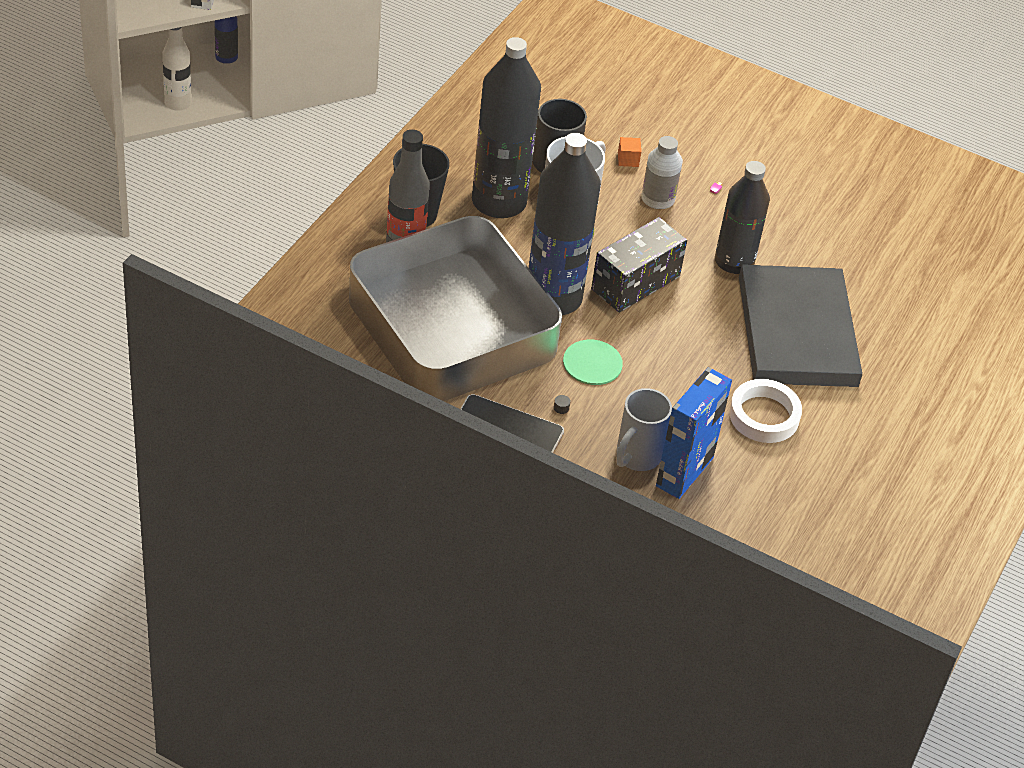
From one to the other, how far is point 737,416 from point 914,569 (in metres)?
0.34

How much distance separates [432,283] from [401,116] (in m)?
1.70

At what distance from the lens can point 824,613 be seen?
2.56m

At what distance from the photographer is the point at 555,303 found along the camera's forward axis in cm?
312.2

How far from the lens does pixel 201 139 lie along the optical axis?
4745 mm

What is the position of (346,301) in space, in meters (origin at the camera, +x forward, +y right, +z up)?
(3.190, -0.247, 0.123)

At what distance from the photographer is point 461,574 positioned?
288.0 centimetres

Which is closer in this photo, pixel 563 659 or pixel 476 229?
pixel 563 659

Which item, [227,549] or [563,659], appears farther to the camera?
[227,549]

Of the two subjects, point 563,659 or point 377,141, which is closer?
point 563,659

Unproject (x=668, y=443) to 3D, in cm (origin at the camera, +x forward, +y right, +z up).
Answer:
(292.5, 21.4, -8.2)

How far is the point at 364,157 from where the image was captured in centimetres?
475.2

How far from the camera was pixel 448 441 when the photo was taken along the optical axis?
270.5 cm

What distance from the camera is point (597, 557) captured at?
2.71 metres

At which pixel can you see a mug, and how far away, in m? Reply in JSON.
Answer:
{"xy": [643, 429], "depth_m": 2.950}

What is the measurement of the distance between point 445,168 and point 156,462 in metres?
0.63

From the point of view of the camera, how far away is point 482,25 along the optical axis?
5.10 meters
